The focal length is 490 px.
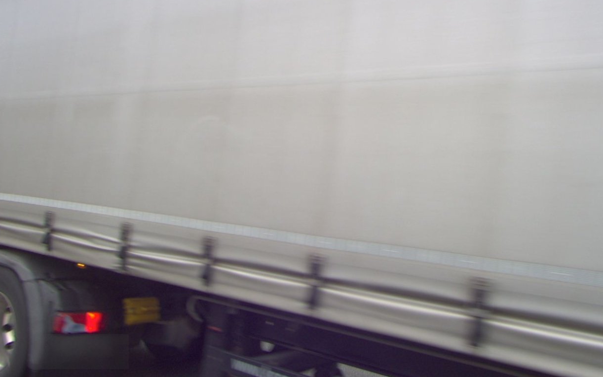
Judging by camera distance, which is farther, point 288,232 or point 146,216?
point 146,216

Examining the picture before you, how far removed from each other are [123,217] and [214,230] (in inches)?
27.0

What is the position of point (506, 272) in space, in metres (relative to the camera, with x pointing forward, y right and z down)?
(1.74, 0.74, 0.29)

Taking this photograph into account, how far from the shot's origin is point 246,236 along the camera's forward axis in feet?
7.72

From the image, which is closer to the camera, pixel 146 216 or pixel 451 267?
pixel 451 267

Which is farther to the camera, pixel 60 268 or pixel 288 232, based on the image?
pixel 60 268

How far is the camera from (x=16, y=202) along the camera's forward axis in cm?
354

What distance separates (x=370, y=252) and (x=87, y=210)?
1946 millimetres

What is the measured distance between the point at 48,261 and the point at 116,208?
3.44 ft

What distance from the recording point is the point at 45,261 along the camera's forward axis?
11.4ft

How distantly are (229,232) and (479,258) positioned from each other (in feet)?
3.82

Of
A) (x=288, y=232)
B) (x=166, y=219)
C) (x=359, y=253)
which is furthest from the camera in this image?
(x=166, y=219)

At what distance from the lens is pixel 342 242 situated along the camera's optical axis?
208cm

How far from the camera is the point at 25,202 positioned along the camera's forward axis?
3.48 metres

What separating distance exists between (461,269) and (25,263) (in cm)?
451

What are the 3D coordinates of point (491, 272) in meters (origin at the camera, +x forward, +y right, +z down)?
(1.76, 0.70, 0.30)

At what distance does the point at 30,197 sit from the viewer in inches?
136

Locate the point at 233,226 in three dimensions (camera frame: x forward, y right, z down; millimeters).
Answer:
(2380, -334, 185)

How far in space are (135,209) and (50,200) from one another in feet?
3.20

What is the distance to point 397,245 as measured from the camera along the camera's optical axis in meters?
1.98

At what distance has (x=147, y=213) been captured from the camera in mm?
2719

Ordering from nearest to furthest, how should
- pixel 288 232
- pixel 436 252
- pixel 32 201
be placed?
pixel 436 252 < pixel 288 232 < pixel 32 201

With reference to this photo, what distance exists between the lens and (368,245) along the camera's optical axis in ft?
6.63
